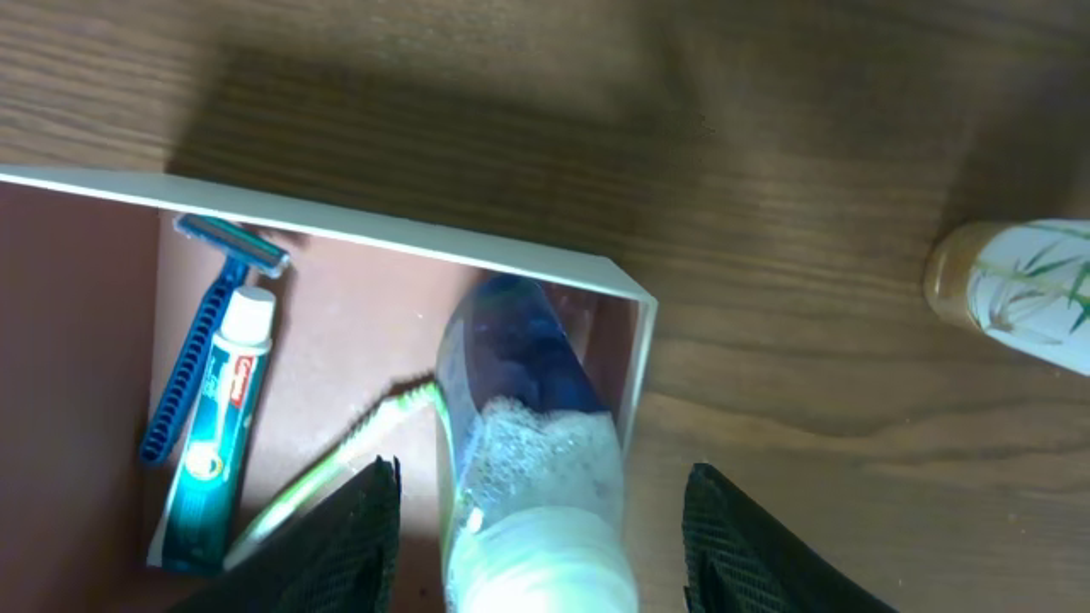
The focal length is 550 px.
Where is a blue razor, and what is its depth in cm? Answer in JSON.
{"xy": [189, 348], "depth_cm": 22.3}
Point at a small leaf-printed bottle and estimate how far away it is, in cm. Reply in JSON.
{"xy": [1014, 293], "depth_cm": 19.0}
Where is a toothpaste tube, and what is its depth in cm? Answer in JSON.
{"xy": [223, 424], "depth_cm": 21.8}
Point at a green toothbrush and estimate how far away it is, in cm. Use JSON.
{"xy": [324, 474], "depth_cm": 24.2}
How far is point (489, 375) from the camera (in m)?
0.145
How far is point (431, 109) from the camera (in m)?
0.217
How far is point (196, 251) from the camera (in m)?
0.223
